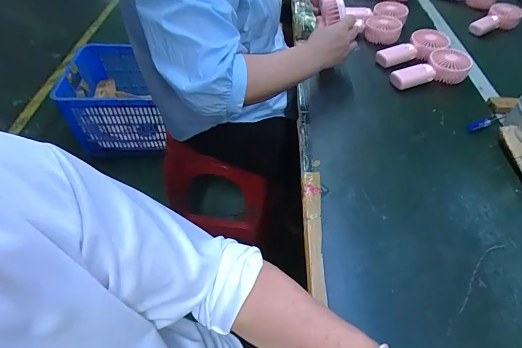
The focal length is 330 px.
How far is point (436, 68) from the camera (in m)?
0.670
